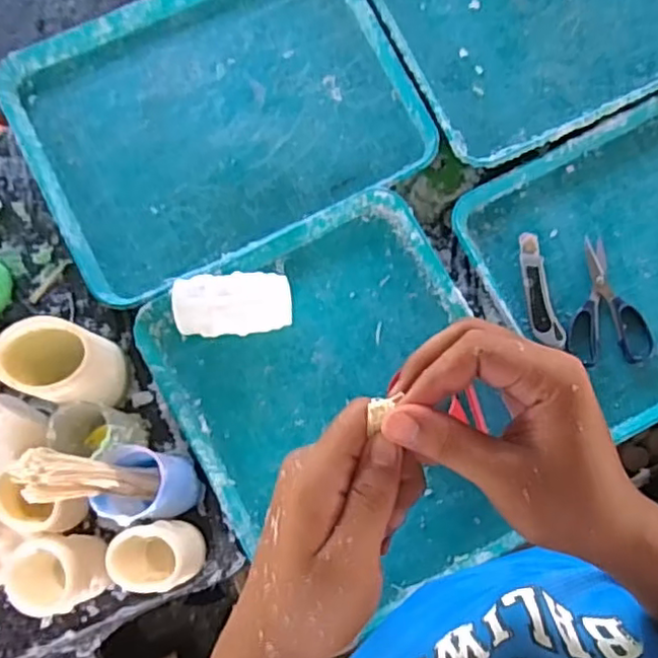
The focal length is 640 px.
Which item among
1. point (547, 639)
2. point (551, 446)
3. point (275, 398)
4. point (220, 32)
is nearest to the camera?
point (551, 446)

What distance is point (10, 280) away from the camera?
0.829 m

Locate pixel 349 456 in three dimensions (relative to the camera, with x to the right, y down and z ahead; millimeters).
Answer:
(10, 60, 300)

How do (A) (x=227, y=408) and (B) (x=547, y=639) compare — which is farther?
(A) (x=227, y=408)

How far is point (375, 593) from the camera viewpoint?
286mm

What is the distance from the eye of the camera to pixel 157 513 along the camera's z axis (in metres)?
0.669

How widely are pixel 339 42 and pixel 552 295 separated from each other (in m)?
0.410

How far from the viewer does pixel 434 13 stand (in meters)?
0.840

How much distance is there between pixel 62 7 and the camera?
1.778 m

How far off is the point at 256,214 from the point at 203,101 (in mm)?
152

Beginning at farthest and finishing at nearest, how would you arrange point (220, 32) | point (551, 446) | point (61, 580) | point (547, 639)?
1. point (220, 32)
2. point (61, 580)
3. point (547, 639)
4. point (551, 446)

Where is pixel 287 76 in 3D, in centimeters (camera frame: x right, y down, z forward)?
(-4.2, -30.1, 84.7)

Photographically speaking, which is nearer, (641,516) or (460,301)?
(641,516)

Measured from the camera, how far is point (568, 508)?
27.5cm

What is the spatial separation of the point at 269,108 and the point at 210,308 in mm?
268

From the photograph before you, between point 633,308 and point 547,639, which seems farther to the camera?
point 633,308

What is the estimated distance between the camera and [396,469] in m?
0.297

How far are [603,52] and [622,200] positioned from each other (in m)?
0.191

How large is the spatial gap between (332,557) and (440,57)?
71.0 centimetres

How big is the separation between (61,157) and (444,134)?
1.485 ft

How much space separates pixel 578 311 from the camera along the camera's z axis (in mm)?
718

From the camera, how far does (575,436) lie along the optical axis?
0.904 feet

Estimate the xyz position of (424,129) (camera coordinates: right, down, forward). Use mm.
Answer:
(119, -236, 798)
